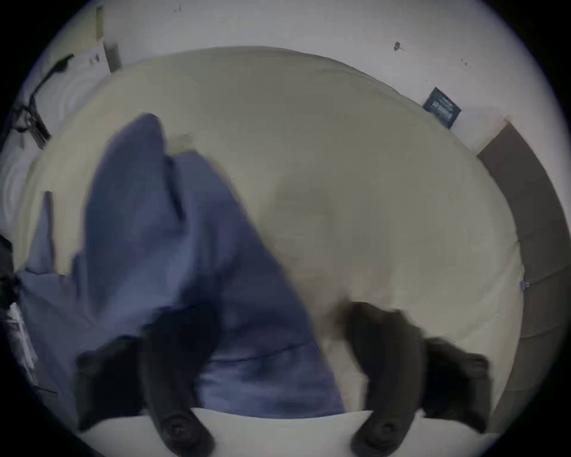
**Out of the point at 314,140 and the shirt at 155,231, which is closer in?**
The shirt at 155,231 is closest.

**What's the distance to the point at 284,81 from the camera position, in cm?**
Approximately 20.8 cm.

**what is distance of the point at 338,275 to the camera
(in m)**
Its depth is about 0.105 m.

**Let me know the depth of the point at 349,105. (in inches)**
Close to 8.0 in.

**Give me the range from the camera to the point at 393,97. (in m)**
Depth: 0.302 m.

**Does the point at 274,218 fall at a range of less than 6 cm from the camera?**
no

